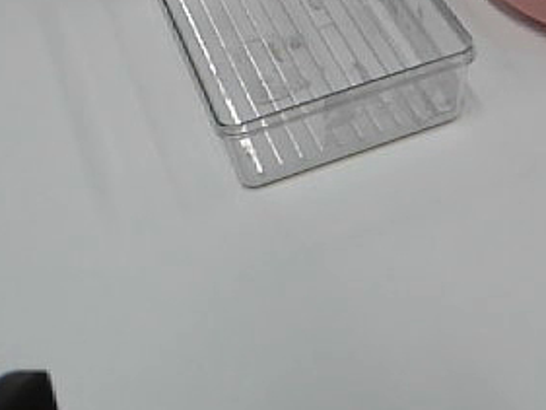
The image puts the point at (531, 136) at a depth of 18.9 inches.
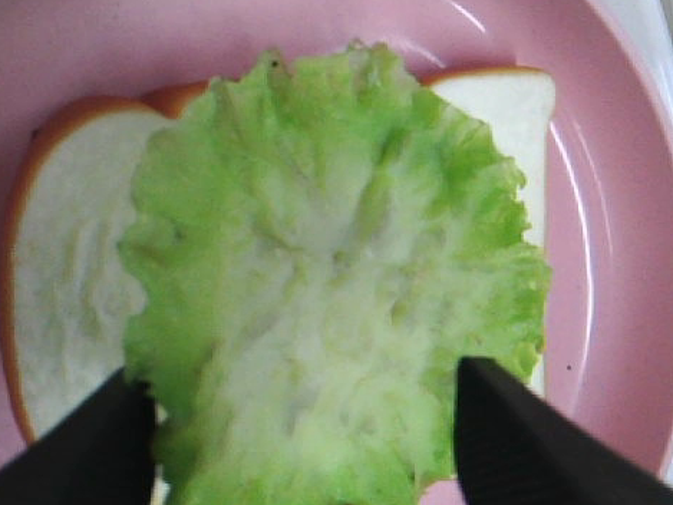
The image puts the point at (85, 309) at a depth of 5.3 inches.
